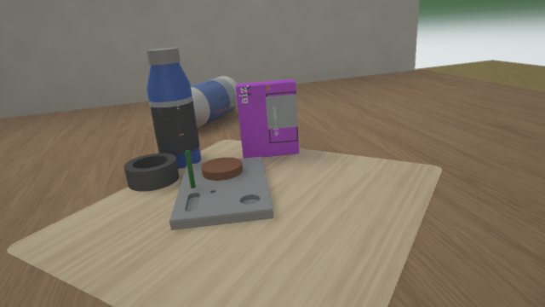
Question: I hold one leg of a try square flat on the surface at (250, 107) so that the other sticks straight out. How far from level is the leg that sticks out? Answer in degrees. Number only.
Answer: 0

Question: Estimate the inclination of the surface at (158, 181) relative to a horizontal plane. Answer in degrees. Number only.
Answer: 90

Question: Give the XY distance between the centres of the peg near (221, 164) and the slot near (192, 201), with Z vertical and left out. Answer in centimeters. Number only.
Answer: 5.7

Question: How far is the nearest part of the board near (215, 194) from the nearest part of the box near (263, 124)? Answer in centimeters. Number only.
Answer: 1.8

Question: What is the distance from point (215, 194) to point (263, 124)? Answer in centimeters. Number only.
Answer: 10.9

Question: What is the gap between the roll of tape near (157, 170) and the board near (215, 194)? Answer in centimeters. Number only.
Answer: 0.7

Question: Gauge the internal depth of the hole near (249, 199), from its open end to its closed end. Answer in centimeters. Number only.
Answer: 0.4

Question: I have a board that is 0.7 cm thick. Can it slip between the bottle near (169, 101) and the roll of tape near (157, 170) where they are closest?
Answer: Nope

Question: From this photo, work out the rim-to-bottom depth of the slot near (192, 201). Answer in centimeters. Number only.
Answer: 0.4

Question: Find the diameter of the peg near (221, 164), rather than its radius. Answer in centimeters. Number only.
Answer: 3.7

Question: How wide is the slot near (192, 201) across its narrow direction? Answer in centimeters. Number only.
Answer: 0.9

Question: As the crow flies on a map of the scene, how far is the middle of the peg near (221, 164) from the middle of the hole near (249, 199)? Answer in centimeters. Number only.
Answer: 6.4

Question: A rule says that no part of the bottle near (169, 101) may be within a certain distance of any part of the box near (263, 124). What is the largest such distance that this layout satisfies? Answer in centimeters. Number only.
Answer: 4.5

